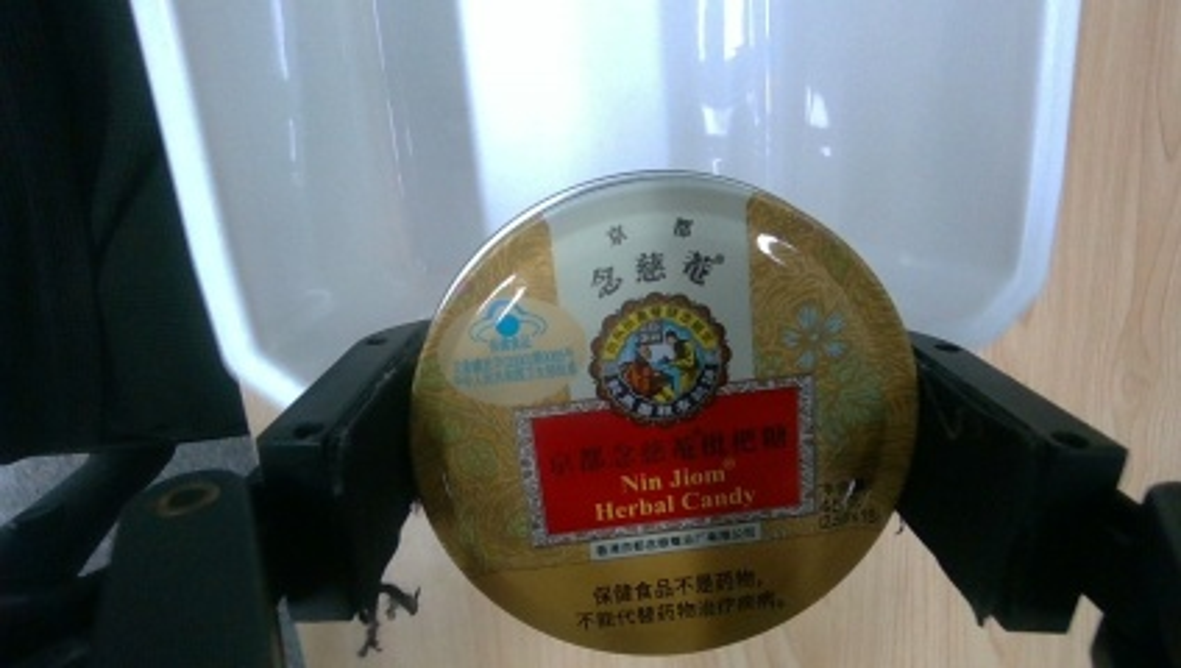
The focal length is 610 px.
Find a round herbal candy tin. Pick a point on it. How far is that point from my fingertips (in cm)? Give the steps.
Where the fingertips would meet: at (637, 368), depth ≈ 11.2 cm
Round herbal candy tin: at (667, 404), depth ≈ 7.9 cm
Ahead = object depth - fingertip depth = 7.9 - 11.2 = -3.3 cm
Right of the fingertips ≈ 0.1 cm
Down from the fingertips ≈ 0.3 cm
Straight-line distance = √(ahead² + right² + down²) = √((-3.3)² + 0.1² + 0.3²) = 3.3 cm
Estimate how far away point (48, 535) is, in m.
0.377
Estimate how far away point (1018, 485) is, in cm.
7.0
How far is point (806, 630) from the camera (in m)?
0.306
